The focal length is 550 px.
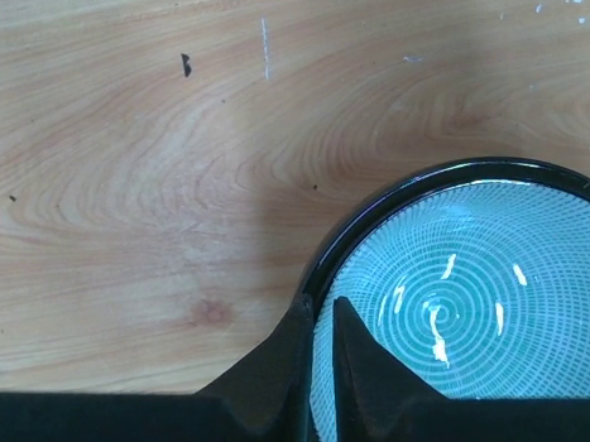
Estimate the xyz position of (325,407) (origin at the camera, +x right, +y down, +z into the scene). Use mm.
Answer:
(9, 53, 153)

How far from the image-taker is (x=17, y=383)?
0.728 ft

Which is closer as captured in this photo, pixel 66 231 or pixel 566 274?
pixel 566 274

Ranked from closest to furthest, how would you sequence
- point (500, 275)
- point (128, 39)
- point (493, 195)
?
1. point (493, 195)
2. point (500, 275)
3. point (128, 39)

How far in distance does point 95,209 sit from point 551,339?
0.563 ft

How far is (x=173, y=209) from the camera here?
21.3cm

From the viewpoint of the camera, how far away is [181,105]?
0.682ft

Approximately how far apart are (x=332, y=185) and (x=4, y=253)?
12.9 centimetres

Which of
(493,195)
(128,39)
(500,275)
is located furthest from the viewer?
(128,39)

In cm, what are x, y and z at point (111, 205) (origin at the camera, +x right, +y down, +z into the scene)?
(-7.0, -0.6, 21.3)

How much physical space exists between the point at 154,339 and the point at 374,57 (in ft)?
0.459

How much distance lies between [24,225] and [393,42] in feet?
0.513

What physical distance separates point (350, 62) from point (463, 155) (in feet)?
0.187

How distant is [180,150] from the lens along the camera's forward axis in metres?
0.210

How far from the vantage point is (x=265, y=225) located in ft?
0.706

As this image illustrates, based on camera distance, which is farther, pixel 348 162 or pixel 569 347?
pixel 348 162

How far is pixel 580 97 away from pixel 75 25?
0.194m

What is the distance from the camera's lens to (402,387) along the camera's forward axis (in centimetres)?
8.4

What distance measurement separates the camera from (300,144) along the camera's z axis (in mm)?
211

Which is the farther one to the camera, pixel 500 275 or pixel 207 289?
pixel 207 289

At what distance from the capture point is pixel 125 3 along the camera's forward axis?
7.95 inches

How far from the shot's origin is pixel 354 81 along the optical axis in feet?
0.682

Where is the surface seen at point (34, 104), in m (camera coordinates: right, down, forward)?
(-0.095, -0.043, 0.206)
